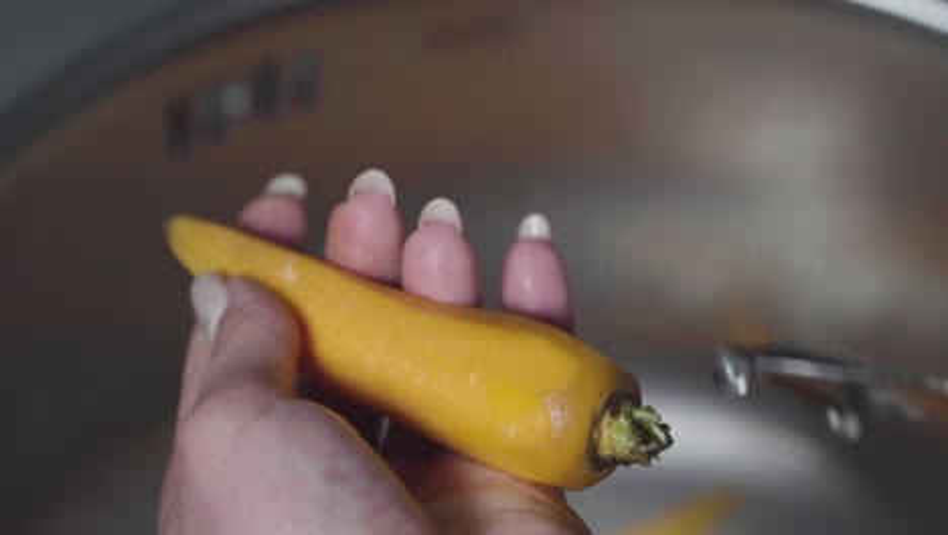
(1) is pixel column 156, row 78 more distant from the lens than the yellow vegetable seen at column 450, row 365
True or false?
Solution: True.
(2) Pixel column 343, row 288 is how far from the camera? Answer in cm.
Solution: Approximately 48.3 centimeters.
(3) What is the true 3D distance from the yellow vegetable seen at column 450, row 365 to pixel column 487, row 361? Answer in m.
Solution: Approximately 0.011 meters.
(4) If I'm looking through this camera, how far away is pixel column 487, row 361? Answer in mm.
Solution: Approximately 451 millimeters.
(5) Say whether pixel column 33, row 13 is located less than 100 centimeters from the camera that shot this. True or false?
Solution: True.
